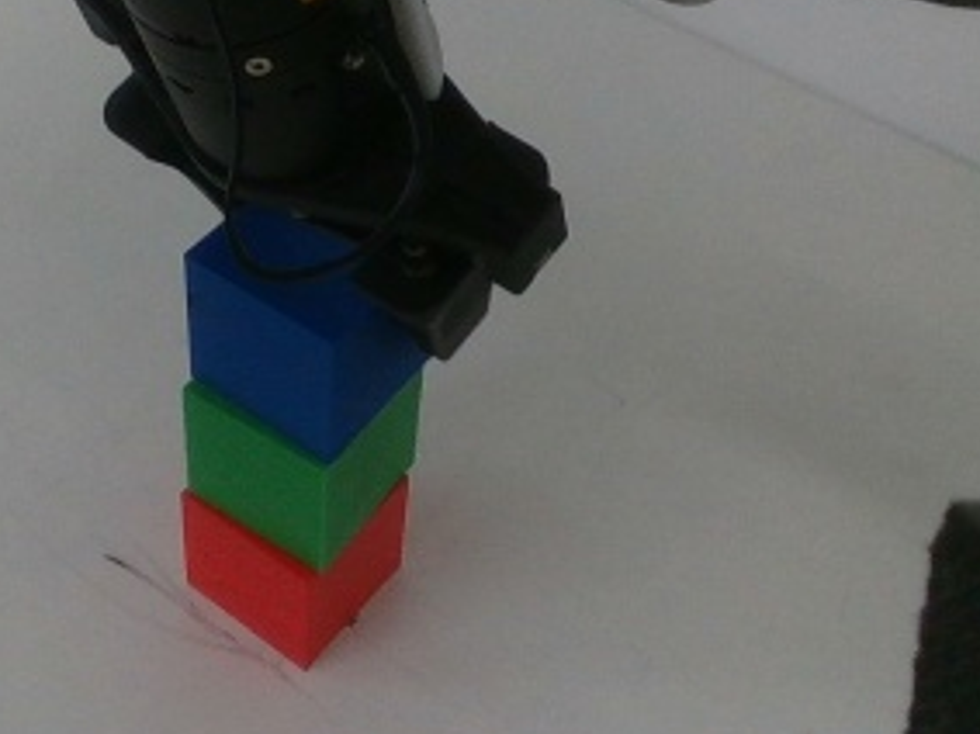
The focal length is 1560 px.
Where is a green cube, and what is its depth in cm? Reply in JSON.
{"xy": [306, 500], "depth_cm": 43.1}
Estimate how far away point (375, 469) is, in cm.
44.4
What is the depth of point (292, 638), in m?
0.479
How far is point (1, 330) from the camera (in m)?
0.572
